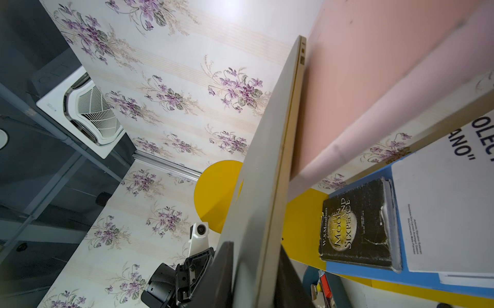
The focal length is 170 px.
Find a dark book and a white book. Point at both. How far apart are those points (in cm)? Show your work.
Dark book: pixel (359, 230), depth ≈ 35.9 cm
White book: pixel (443, 177), depth ≈ 21.9 cm
Offset in the image plane ≈ 12.2 cm
Depth offset = 35.9 − 21.9 = 14.0 cm
Total distance = √(offset in the image plane² + depth offset²) = √(12.2² + 14.0²) = 18.6 cm
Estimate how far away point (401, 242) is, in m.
0.285
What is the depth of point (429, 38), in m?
0.038
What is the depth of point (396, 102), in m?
0.047
